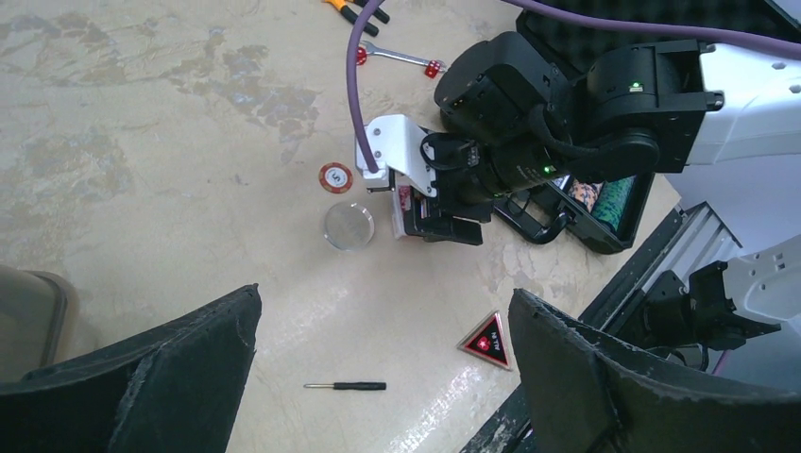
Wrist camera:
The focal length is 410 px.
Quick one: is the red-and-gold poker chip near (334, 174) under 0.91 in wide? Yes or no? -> no
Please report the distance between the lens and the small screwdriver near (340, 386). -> approximately 39.3 cm
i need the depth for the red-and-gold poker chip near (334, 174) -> approximately 48.0 cm
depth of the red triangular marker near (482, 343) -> approximately 46.2 cm
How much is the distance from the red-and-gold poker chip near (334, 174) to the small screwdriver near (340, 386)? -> approximately 23.6 cm
